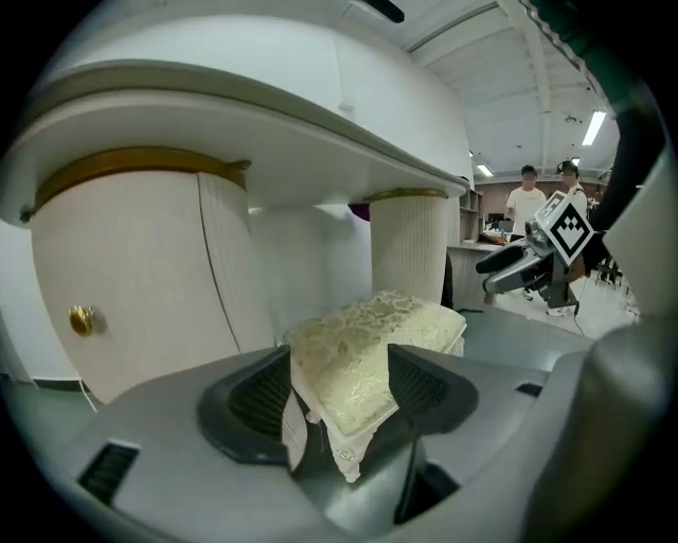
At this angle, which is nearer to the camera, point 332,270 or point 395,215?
point 395,215

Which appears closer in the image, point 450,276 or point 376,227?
point 376,227

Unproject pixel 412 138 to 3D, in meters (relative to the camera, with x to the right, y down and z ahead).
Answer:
(0.503, -0.911, 0.866)

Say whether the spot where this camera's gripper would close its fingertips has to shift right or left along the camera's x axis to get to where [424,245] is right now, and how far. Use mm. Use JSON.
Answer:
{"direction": "right", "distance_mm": 239}

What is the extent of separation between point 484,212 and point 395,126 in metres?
1.238

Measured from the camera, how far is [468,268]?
100.6cm

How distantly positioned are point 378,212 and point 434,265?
9.59 inches

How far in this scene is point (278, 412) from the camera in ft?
0.220

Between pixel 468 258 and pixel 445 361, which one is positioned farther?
pixel 468 258

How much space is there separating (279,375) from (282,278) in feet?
1.891

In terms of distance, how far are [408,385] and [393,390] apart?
0.71 inches

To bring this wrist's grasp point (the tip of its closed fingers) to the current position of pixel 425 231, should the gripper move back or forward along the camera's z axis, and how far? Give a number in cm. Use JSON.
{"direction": "forward", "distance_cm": 31.3}

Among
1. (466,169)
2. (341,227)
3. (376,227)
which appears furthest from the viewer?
(466,169)

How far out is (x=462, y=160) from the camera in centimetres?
123.0

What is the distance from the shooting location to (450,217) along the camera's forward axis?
3.473 feet

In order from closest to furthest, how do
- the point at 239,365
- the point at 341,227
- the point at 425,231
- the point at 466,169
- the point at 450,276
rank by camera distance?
the point at 239,365
the point at 425,231
the point at 341,227
the point at 450,276
the point at 466,169

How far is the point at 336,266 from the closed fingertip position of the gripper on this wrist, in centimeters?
61.4

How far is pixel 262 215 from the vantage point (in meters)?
0.529

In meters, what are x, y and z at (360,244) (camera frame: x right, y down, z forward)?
(0.100, -0.123, 0.760)

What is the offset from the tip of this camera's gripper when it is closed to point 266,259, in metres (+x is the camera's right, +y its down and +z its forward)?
(-0.280, -0.093, 0.452)

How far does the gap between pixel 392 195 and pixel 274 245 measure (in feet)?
1.432

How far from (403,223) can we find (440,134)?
1376 mm

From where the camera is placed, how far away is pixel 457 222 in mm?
1017

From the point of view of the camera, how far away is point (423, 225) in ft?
1.375

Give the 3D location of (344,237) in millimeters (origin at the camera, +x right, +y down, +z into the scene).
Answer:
(22, -148, 707)

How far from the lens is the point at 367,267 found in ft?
2.659

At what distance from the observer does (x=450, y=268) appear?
85.1cm
